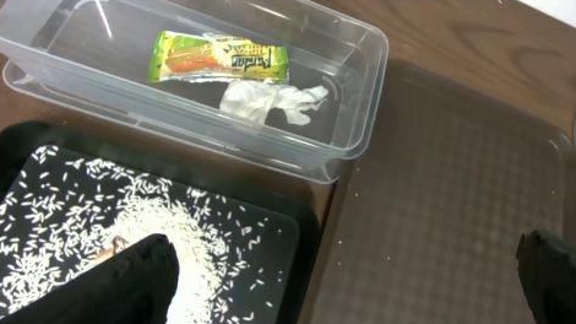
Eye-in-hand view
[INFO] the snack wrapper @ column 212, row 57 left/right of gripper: left
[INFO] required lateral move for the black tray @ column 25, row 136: left
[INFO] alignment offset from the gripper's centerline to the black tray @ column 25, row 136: left by 27.9 cm, down by 9.9 cm
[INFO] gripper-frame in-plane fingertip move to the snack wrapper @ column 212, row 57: left by 13.6 cm, down by 5.7 cm
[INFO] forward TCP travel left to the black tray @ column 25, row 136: 22.8 cm
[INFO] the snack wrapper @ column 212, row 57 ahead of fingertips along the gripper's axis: 32.1 cm
